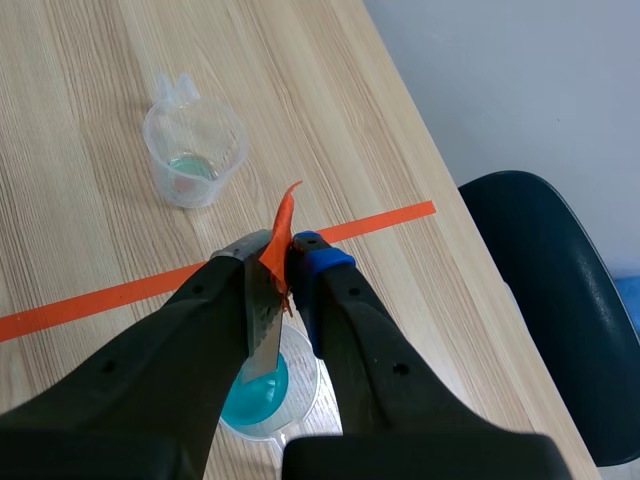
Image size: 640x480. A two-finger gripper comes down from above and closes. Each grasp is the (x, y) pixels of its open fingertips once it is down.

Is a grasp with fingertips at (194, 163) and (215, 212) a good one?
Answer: Yes

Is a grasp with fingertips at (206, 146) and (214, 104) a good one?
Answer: Yes

